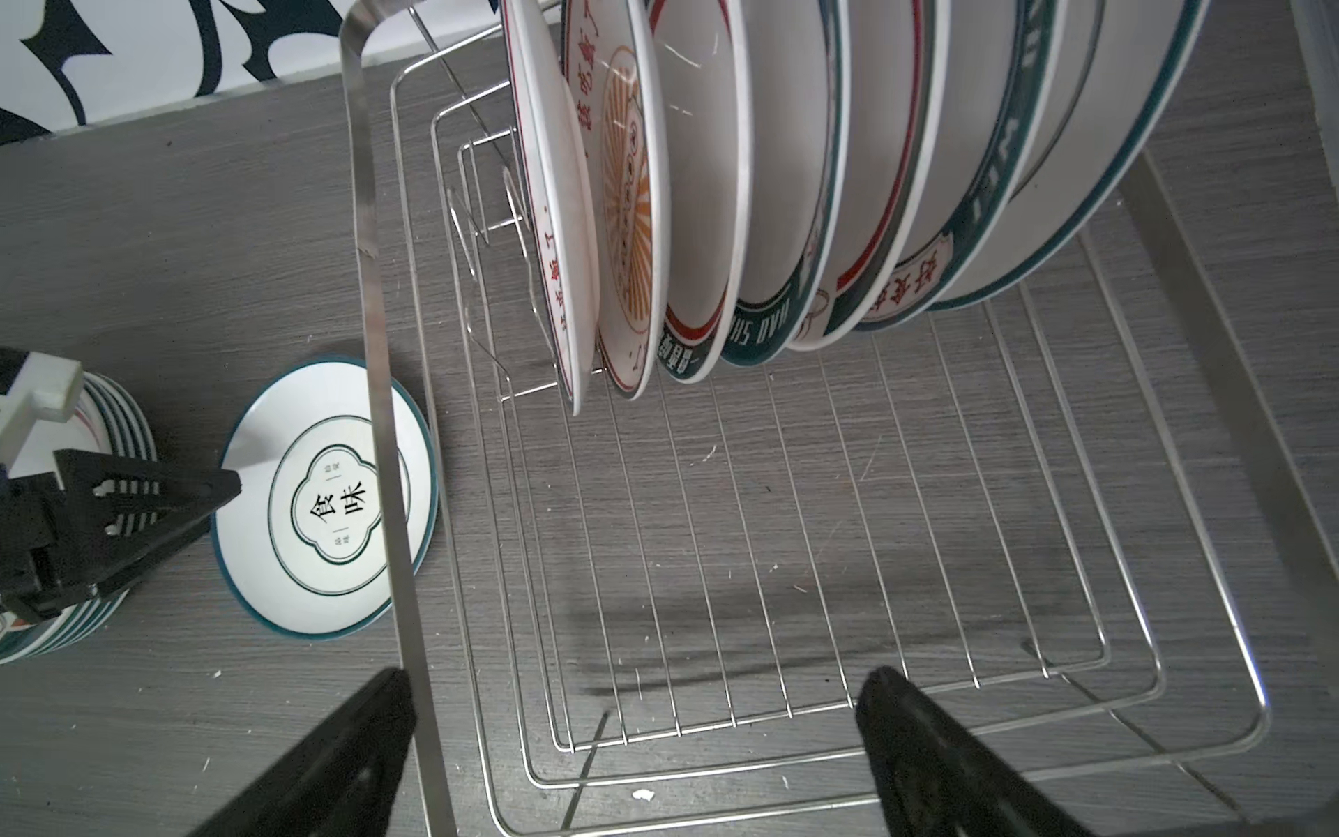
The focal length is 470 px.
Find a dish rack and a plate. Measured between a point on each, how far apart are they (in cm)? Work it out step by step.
Dish rack: at (802, 521), depth ≈ 27.2 cm
Plate: at (300, 545), depth ≈ 33.7 cm
Difference in the image plane ≈ 33.9 cm
Depth difference = 33.7 - 27.2 = 6.5 cm
Distance = √(difference in the image plane² + depth difference²) = √(33.9² + 6.5²) = 34.5 cm
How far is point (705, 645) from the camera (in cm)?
27.6
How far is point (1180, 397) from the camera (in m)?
0.244
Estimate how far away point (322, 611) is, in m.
0.321
